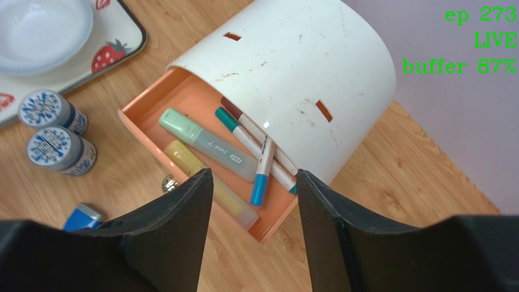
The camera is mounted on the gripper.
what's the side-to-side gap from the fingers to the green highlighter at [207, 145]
Left: 48 mm
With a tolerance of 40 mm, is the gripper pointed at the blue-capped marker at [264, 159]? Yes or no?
No
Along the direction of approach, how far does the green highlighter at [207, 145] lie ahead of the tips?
86 mm
